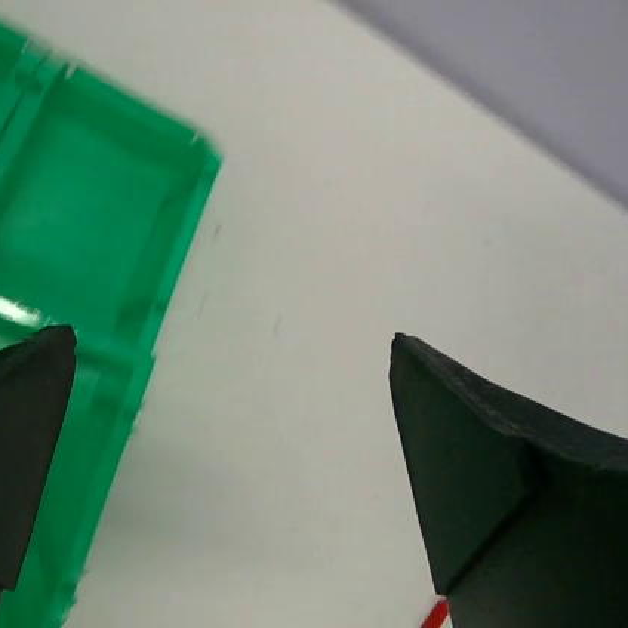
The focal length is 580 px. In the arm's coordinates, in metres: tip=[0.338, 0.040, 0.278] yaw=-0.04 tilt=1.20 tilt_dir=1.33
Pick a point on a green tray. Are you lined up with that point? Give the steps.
Green tray: pixel (65, 219)
Spot straight below the gripper: (51, 398)
Offset right in the image ≈ -0.004 m
Offset up in the image ≈ 0.118 m
Image right, in the arm's axes = (cos(yaw), sin(yaw)) = (cos(-0.04), sin(-0.04)) = (0.999, -0.040)
Image up, in the arm's axes = (-sin(yaw), cos(yaw)) = (0.040, 0.999)
Move = offset right · image right + offset up · image up = -0.004 · (0.999, -0.040) + 0.118 · (0.040, 0.999) = (0.001, 0.118) m
Target = tip + move = (0.338, 0.040) + (0.001, 0.118) = (0.339, 0.158) m
Distance to move = √(0.001² + 0.118²) = 0.118 m
Lined up (within 0.02 m)? 0.118 ≥ 0.02, so no
